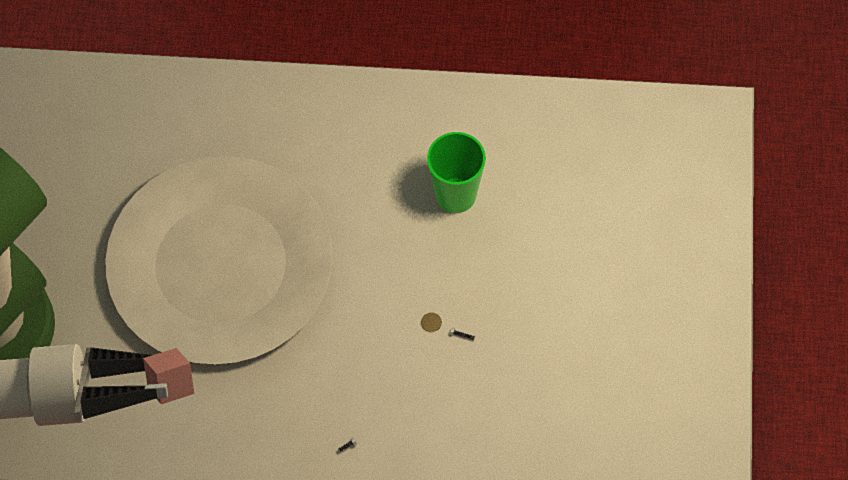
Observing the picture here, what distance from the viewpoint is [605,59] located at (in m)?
3.397

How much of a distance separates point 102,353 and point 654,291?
68.7cm

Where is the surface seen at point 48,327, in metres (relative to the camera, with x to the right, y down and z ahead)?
(-0.418, 0.097, 2.345)

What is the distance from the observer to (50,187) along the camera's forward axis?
2451 millimetres

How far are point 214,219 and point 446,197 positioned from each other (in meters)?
0.271

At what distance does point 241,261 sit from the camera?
2.404 meters

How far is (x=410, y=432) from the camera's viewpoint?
7.614ft

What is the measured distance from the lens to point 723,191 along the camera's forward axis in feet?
7.993

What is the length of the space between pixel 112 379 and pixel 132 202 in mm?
211

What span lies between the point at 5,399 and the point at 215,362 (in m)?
0.427

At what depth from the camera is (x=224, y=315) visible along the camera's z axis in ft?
7.799

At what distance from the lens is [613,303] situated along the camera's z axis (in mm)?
2381

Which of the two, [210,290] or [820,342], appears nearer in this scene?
[210,290]

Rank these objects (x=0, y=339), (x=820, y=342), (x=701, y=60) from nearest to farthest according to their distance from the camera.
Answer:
(x=0, y=339)
(x=820, y=342)
(x=701, y=60)

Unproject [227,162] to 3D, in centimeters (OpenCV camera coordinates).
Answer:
(-22.8, -9.0, 244.1)

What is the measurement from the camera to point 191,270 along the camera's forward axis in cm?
240.1

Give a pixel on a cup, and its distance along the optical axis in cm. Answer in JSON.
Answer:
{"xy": [456, 170], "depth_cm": 242.9}

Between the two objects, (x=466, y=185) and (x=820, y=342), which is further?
(x=820, y=342)

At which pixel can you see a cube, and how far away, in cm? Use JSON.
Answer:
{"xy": [170, 374], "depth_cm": 194.7}
